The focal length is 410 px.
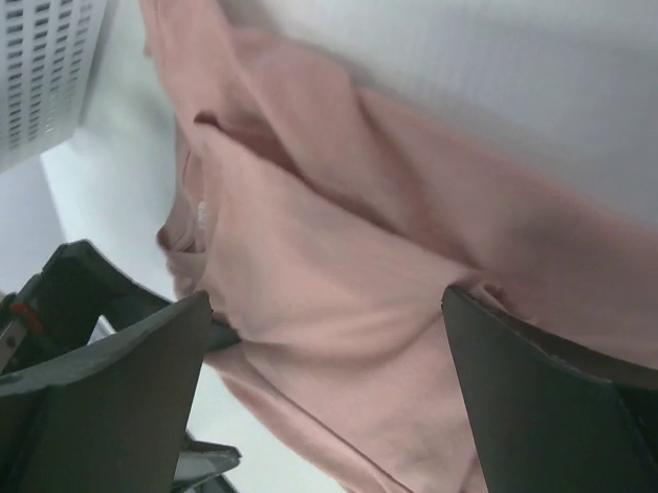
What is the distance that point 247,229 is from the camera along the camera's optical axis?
240 mm

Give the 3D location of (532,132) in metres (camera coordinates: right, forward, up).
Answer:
(0.065, 0.132, 0.037)

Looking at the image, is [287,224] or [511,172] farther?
[287,224]

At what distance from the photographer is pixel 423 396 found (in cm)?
19.1

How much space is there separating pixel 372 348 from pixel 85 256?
0.20 m

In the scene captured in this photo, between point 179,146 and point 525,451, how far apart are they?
256 mm

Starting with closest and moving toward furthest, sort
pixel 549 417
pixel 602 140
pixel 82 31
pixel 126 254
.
pixel 549 417
pixel 602 140
pixel 82 31
pixel 126 254

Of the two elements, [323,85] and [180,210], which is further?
[180,210]

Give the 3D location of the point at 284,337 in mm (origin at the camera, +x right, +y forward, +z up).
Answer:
(-27, 247, -54)

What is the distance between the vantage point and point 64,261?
0.26m

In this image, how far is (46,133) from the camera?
34.5 centimetres

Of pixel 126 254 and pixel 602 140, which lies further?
pixel 126 254

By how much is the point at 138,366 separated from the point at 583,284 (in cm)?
13.4

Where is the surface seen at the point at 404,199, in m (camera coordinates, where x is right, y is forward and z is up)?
(0.030, 0.165, 0.019)

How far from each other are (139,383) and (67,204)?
0.44 m

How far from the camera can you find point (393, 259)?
174 millimetres

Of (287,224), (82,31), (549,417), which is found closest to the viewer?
(549,417)

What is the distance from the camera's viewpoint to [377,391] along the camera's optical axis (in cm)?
21.0

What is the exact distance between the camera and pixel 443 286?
0.16 metres

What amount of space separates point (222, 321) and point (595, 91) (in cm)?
25.6

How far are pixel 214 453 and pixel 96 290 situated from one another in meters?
0.14

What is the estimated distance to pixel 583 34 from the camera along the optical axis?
0.12 meters

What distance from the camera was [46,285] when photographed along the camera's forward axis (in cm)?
25.0
